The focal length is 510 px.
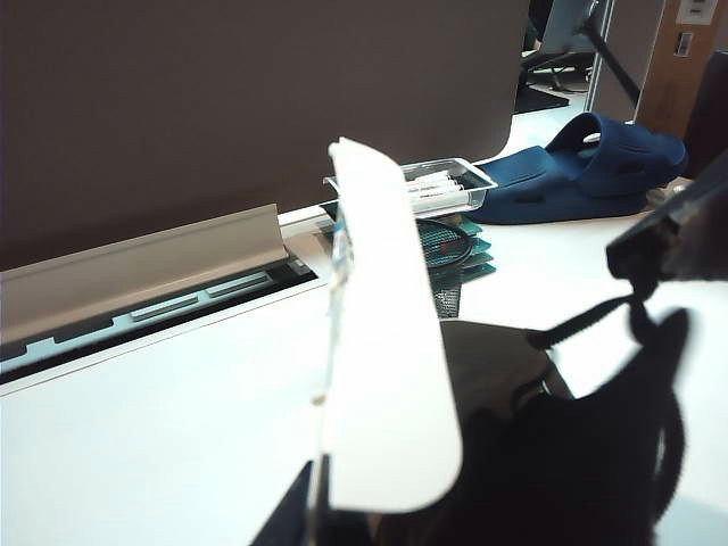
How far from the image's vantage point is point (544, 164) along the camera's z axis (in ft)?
2.21

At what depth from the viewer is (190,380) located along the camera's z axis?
0.44 metres

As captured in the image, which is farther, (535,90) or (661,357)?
(535,90)

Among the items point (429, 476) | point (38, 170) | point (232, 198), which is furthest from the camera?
point (232, 198)

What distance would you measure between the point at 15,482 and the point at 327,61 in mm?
497

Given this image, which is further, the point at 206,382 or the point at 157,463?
the point at 206,382

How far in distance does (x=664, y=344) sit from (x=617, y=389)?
0.10 meters

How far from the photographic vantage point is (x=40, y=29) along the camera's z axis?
1.454ft

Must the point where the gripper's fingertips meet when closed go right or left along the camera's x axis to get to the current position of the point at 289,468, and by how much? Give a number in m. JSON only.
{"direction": "left", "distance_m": 0.050}

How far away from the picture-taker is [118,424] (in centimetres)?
39.9

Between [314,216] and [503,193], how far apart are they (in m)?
0.25

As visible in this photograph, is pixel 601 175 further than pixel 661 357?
Yes

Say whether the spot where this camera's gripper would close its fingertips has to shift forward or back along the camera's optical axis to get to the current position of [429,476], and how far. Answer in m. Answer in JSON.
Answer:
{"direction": "back", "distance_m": 0.024}

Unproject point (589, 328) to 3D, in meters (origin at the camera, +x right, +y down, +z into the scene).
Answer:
(0.203, 0.051, 0.487)

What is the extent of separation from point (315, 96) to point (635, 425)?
0.47m

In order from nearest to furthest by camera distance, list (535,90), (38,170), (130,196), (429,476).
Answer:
(429,476)
(38,170)
(130,196)
(535,90)

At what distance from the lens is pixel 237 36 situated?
533 millimetres

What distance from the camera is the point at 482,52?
28.08 inches

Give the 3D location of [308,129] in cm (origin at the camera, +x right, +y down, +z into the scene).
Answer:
(-7.9, -17.6, 62.5)

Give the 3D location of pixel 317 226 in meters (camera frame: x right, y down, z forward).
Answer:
(-0.074, -0.063, 0.682)

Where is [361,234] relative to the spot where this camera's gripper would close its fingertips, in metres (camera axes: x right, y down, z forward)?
(0.006, -0.047, 0.023)

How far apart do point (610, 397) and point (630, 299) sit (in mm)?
169

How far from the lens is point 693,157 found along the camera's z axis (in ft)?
2.59

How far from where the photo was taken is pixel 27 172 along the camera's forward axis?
0.49 meters

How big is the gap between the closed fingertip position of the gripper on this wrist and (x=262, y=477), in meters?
0.29

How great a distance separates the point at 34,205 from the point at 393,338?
0.54 meters

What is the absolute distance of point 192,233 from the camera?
57.1 centimetres
